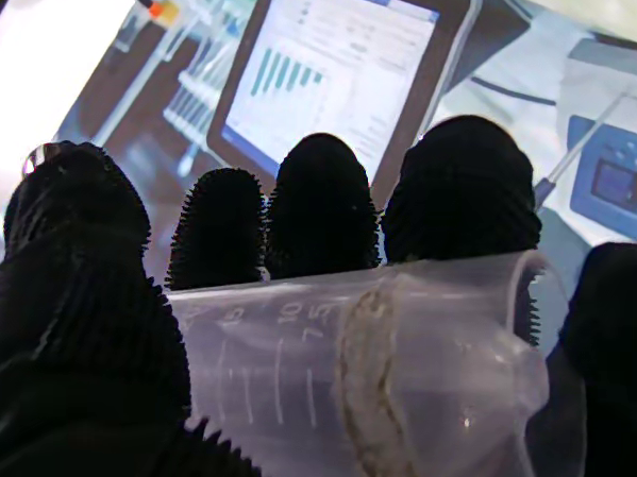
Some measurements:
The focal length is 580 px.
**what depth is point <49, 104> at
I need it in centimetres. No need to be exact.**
123 centimetres.

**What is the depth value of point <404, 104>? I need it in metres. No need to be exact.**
0.78 metres.

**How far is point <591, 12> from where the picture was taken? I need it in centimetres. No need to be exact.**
50 centimetres.

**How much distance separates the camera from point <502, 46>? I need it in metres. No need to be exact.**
0.73 metres.

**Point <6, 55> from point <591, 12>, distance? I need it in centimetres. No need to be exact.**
134 centimetres.

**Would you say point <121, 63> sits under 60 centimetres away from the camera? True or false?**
False.

